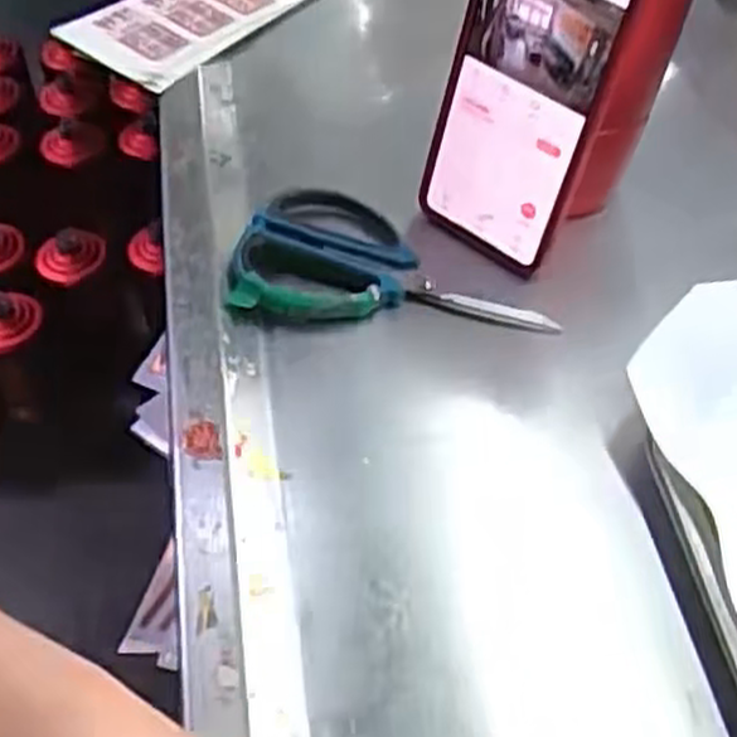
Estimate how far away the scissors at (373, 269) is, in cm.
49.6
